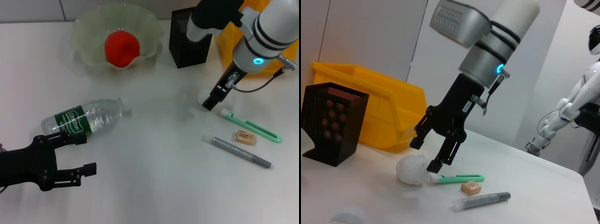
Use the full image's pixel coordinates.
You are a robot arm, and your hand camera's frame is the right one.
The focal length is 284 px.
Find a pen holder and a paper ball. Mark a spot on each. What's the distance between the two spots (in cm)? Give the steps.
Pen holder: at (331, 124), depth ≈ 42.5 cm
Paper ball: at (412, 169), depth ≈ 43.4 cm
Offset in the image plane ≈ 13.8 cm
Depth offset = 43.4 − 42.5 = 0.9 cm
Total distance = √(offset in the image plane² + depth offset²) = √(13.8² + 0.9²) = 13.8 cm
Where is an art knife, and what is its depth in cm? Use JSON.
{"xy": [458, 178], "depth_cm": 50.8}
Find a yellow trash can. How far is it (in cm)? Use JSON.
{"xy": [371, 112], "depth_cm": 53.3}
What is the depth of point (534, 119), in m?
2.614
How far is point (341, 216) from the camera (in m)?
0.275
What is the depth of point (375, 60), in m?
0.748
